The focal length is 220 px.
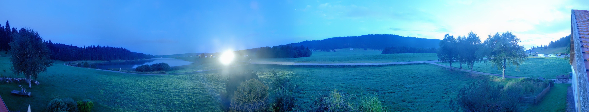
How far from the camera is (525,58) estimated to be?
19.8 m

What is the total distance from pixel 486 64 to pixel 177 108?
39.9 metres

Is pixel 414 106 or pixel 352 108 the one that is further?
pixel 414 106

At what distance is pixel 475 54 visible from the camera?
23.0 m

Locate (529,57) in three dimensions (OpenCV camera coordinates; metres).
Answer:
(43.95, 0.19, 41.62)

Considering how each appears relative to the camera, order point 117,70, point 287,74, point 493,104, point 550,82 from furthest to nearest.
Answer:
point 117,70 > point 287,74 > point 550,82 > point 493,104

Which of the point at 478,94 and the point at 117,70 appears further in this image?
the point at 117,70

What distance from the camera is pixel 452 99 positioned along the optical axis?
1566 centimetres

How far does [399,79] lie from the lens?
981 inches

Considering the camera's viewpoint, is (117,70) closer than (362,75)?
No

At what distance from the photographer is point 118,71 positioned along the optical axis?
103ft

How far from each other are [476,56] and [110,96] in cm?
3373

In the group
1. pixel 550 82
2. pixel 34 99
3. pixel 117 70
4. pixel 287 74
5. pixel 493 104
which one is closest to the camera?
pixel 493 104

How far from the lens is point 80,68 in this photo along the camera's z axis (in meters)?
32.5

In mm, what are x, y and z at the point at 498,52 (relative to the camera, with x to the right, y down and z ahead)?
(18779, -299, 20547)

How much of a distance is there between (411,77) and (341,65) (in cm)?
1339

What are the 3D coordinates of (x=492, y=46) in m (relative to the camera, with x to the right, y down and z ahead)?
(19.03, -0.90, 21.44)

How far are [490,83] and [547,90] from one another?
416cm

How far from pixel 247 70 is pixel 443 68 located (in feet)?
95.5

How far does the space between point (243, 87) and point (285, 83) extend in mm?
6513

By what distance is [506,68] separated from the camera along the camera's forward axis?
29.5 metres

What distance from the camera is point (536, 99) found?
40.4 ft

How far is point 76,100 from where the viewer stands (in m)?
14.0
